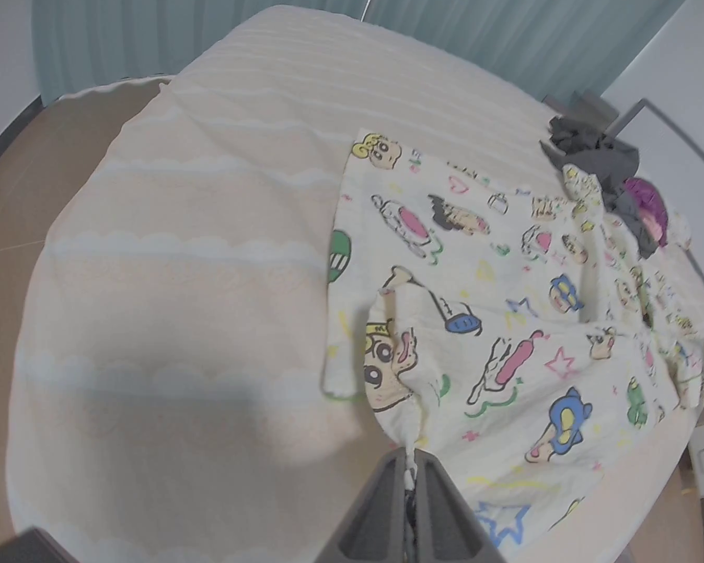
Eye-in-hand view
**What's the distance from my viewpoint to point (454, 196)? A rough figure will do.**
approx. 24 cm

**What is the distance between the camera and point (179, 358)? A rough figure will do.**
approx. 12 cm

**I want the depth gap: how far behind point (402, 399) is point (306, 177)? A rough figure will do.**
approx. 11 cm

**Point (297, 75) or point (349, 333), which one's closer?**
point (349, 333)

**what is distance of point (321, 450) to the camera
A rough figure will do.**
approx. 10 cm

